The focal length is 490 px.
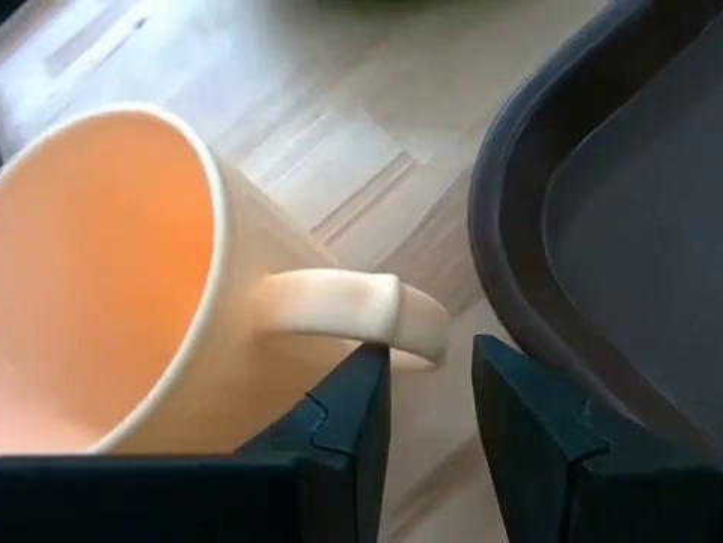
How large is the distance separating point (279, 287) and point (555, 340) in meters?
0.076

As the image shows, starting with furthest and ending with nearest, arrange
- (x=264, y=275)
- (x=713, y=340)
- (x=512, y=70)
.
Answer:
1. (x=512, y=70)
2. (x=713, y=340)
3. (x=264, y=275)

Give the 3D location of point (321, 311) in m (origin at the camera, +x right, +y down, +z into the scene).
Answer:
(-0.008, 0.008, 0.100)

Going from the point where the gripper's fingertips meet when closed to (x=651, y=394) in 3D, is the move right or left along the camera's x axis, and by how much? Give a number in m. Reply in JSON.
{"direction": "right", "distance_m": 0.063}

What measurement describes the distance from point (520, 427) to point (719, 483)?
0.132 feet

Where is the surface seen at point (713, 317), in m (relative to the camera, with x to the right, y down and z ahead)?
(0.101, 0.013, 0.133)

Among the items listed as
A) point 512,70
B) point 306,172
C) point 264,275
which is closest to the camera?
point 264,275

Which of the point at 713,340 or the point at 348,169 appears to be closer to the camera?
the point at 713,340

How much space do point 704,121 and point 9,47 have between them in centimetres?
40.2

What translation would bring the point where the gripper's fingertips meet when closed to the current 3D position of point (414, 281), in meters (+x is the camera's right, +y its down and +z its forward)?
(0.002, -0.016, 0.065)

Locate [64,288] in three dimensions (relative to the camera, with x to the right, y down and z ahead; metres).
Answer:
(-0.084, 0.005, 0.143)

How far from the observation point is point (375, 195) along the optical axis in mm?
192

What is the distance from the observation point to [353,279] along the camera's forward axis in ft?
0.337

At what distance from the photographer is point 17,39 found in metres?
0.336

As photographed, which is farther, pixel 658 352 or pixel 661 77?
pixel 661 77

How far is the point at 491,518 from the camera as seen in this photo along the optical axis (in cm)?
13.9

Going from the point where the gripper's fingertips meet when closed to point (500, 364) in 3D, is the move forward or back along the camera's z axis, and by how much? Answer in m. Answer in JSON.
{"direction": "back", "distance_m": 0.022}

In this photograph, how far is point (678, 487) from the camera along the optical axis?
0.130 feet

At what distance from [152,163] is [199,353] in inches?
2.44

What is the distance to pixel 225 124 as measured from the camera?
0.237m

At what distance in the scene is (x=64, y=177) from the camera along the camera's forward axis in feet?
0.433

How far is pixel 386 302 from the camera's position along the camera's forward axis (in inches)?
3.94

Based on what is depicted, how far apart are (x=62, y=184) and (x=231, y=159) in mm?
100

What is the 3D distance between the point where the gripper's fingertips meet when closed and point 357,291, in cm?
2.5

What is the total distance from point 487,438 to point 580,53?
0.129m

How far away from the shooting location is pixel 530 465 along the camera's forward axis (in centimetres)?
7.1

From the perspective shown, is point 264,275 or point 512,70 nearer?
point 264,275
